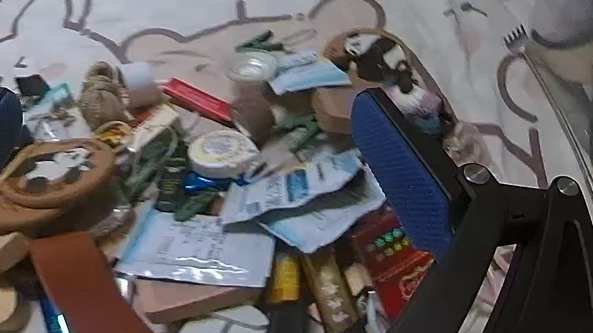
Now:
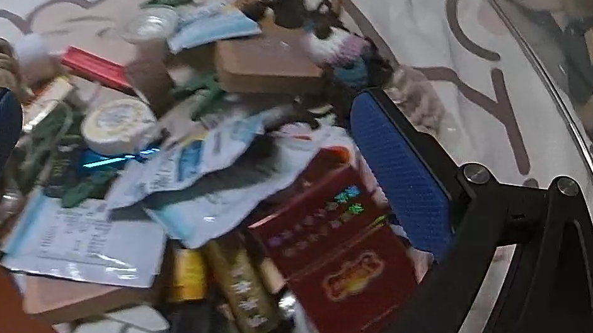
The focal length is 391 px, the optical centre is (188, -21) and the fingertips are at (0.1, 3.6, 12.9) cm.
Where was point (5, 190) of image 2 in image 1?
[116, 204]
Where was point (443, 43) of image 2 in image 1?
[493, 104]
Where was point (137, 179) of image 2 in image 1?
[244, 199]
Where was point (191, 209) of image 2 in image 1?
[300, 224]
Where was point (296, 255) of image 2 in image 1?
[384, 260]
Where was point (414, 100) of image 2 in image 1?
[468, 149]
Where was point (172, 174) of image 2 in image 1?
[283, 195]
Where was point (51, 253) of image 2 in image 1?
[169, 260]
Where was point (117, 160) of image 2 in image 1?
[217, 182]
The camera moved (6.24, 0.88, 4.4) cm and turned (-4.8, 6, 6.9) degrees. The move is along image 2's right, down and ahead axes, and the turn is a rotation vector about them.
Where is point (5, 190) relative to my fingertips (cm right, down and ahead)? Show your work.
Match in image 1: (116, 204)
Lens distortion: too large to triangulate
Depth ≈ 21.5 cm
Right of the camera ≈ -12.4 cm
Down from the camera ≈ 14.3 cm
From the fingertips = (right, down, depth) - fingertips = (-12.4, 14.3, 21.5) - (0.1, 3.6, 12.9) = (-12.5, 10.7, 8.6) cm
Between the fingers? no
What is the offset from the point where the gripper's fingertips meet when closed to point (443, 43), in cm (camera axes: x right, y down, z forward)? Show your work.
Match in image 1: (493, 104)
Lens distortion: too large to triangulate
Depth ≈ 25.7 cm
Right of the camera ≈ 20.1 cm
Down from the camera ≈ 5.1 cm
From the fingertips = (right, down, depth) - fingertips = (20.1, 5.1, 25.7) - (0.1, 3.6, 12.9) = (20.0, 1.5, 12.8) cm
Between the fingers? no
